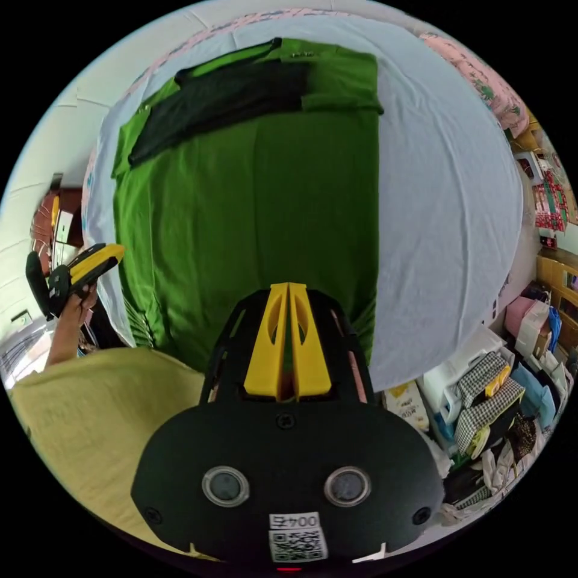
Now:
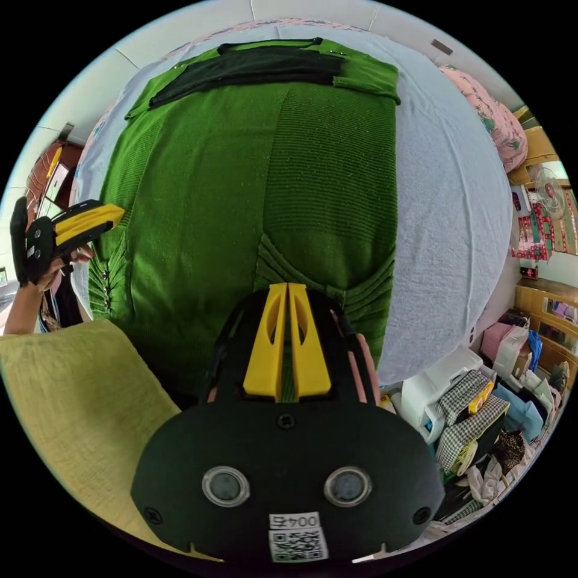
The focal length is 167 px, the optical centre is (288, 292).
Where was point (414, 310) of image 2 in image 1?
[399, 334]
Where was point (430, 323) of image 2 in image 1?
[417, 341]
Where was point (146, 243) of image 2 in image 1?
[175, 303]
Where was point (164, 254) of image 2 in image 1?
[191, 312]
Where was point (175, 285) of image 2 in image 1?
[206, 333]
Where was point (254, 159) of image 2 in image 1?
[241, 229]
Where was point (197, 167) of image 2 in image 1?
[196, 239]
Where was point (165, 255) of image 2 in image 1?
[193, 312]
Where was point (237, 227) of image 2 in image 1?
[242, 292]
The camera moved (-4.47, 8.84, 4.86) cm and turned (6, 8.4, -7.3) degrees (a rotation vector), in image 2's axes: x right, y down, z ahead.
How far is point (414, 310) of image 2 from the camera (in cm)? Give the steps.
In image 1: (399, 334)
Lens distortion: too large to triangulate
Depth by eye: about 19.7 cm
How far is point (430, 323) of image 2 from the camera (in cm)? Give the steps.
In image 1: (417, 341)
Lens distortion: too large to triangulate
Depth by eye: about 19.9 cm
